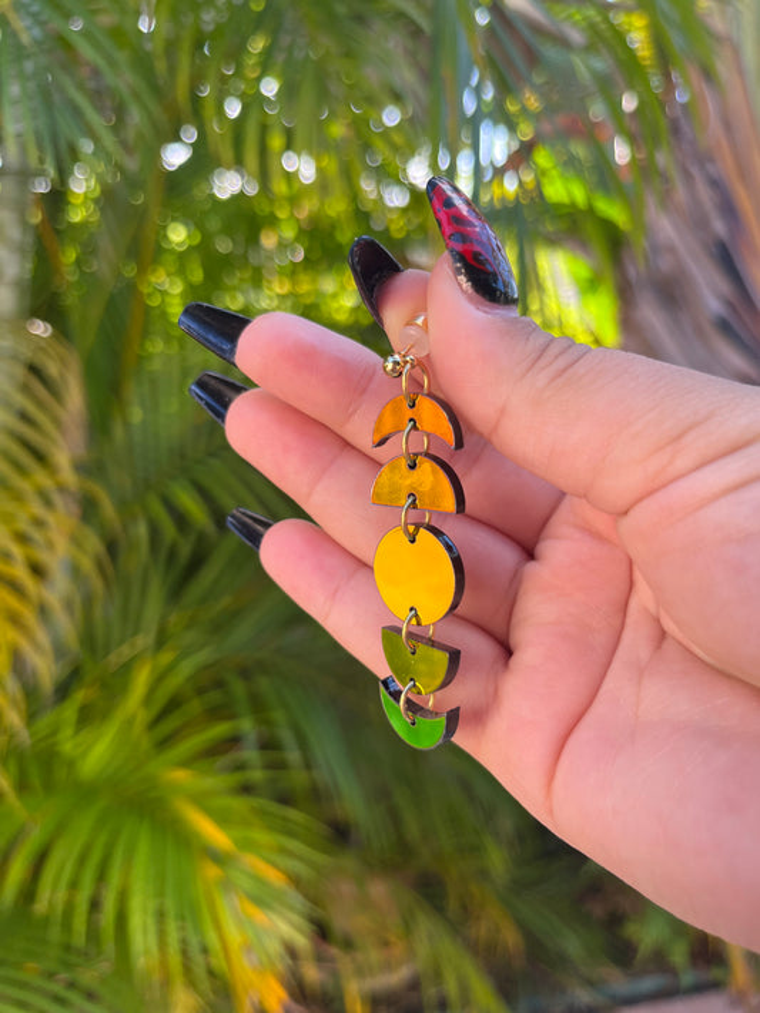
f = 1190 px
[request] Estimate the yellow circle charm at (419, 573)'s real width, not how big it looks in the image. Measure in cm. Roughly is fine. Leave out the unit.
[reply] 2
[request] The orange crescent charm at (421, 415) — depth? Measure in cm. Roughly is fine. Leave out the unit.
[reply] 22
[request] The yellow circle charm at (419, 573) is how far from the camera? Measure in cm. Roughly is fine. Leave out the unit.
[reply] 22
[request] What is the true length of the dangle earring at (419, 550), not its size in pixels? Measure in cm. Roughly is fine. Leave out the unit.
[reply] 8
